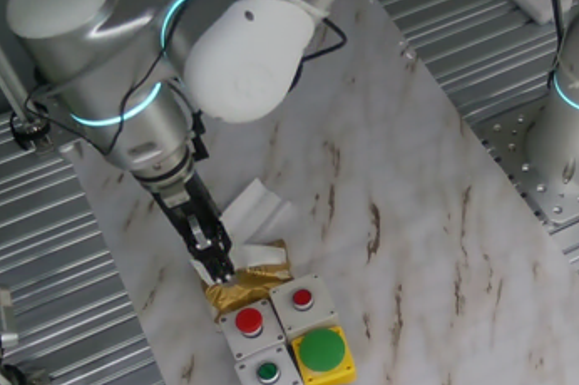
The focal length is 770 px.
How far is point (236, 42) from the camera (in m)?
0.64
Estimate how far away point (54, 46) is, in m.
0.68
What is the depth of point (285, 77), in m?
0.69
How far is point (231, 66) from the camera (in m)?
0.65
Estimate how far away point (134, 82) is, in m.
0.75
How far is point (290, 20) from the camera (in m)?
0.65
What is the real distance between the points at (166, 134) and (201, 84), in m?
0.17
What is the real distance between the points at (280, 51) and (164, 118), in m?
0.19
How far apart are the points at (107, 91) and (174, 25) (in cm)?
10.9
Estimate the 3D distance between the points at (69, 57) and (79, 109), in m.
0.07
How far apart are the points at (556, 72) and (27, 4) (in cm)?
70.3
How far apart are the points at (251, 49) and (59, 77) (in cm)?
20.1
